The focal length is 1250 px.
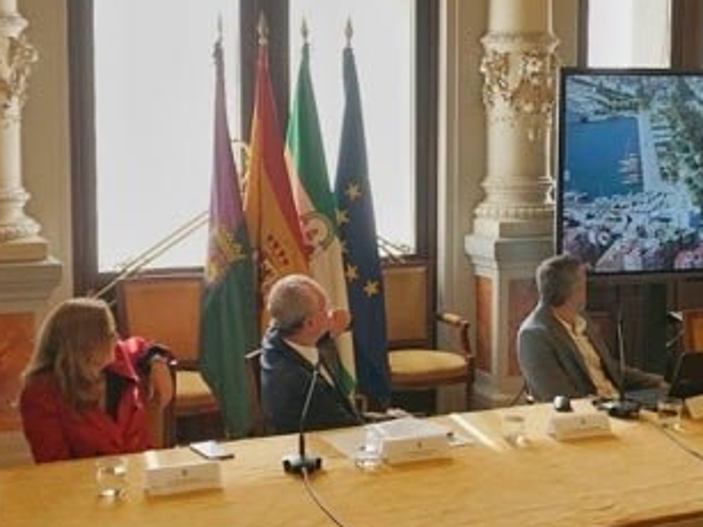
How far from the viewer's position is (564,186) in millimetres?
5715

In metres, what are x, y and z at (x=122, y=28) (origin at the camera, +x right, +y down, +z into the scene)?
(-1.06, -1.10, 5.88)

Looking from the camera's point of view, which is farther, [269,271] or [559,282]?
[269,271]

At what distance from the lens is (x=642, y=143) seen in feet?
19.1

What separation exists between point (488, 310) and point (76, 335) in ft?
10.7

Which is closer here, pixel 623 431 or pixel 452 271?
pixel 623 431

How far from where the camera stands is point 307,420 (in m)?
3.68

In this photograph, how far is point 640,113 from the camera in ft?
19.0

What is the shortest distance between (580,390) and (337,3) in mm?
2737

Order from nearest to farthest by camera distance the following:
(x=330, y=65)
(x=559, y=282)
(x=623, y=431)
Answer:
(x=623, y=431)
(x=559, y=282)
(x=330, y=65)

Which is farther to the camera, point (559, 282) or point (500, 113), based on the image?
point (500, 113)

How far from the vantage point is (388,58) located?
253 inches

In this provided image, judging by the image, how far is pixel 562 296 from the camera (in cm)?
431

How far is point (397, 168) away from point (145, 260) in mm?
1415

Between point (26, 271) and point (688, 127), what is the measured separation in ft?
10.2

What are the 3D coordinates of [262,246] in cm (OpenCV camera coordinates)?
(-38, -7, 532)

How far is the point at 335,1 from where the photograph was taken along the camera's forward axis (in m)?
6.24

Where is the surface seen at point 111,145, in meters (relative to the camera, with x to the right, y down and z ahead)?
(-1.12, -0.55, 5.93)

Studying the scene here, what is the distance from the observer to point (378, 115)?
21.2ft

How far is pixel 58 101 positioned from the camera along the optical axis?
18.6 feet

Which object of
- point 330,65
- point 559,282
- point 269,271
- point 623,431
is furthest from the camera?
point 330,65

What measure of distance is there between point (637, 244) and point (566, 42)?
1.38 metres

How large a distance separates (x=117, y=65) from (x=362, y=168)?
4.17 ft
